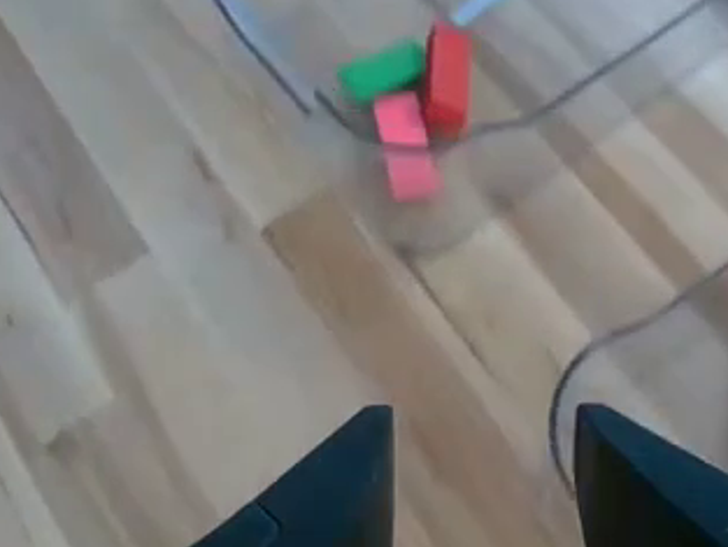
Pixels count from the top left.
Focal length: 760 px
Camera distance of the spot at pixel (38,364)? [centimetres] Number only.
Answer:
33.3
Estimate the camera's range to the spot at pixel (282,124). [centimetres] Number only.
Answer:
37.4
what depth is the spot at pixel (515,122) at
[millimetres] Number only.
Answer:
367
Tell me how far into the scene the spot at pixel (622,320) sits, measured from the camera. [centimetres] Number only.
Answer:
32.6
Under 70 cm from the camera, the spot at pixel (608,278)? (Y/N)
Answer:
Y
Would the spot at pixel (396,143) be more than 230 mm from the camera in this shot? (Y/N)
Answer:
Y
